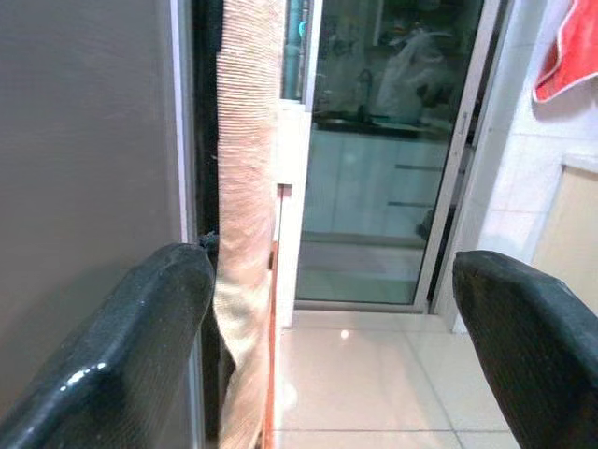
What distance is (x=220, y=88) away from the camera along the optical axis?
18.3 cm

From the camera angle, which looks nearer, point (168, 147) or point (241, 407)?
point (168, 147)

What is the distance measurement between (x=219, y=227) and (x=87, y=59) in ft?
0.337

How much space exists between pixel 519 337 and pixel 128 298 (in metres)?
0.072

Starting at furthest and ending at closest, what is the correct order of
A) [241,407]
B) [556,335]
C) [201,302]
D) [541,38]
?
1. [541,38]
2. [241,407]
3. [201,302]
4. [556,335]

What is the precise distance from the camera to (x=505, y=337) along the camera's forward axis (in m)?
0.075

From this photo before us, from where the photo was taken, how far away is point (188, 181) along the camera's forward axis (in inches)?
8.02

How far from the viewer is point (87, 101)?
7.31 inches

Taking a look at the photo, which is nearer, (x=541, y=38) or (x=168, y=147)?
(x=168, y=147)

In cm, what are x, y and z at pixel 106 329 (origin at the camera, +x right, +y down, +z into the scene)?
(-3.1, 1.7, 6.1)

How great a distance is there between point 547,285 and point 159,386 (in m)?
0.074

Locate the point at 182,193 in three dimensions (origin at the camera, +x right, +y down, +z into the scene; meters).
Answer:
(-0.064, -0.018, 0.206)

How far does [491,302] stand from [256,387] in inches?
8.74

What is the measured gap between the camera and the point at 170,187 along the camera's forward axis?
0.204 metres

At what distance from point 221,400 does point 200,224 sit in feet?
0.398

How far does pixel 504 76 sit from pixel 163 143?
4.499ft

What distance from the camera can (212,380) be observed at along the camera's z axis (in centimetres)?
24.3

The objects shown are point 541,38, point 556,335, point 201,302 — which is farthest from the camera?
point 541,38

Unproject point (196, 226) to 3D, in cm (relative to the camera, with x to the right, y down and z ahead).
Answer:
(-5.9, 0.1, 21.4)

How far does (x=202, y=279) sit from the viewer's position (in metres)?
0.091

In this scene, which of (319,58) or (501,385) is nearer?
(501,385)

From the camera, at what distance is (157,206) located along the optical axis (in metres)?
0.208

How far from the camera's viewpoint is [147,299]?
6.8 cm
